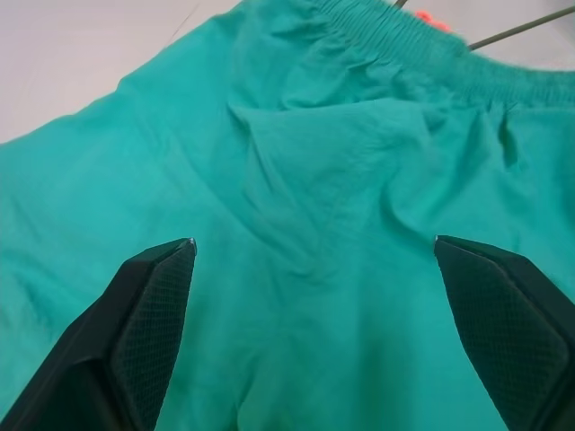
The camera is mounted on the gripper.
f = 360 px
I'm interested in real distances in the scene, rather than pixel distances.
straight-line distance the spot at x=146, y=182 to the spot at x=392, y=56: 156 millimeters.
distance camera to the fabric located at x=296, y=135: 191 millimeters.
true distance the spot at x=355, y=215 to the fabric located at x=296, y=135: 54 millimeters.
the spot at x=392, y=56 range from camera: 201 millimeters.
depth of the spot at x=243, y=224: 178 millimeters.
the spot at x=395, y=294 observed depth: 157 millimeters.
